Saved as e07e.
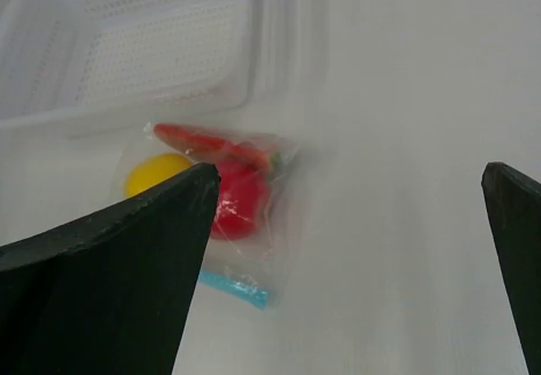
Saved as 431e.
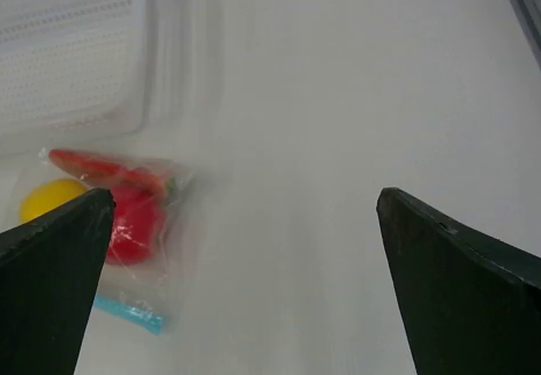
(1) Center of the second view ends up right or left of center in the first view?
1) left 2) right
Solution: 2)
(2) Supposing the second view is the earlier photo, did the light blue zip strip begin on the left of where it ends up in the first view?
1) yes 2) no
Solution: 1)
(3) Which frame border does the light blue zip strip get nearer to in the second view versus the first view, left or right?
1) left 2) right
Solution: 1)
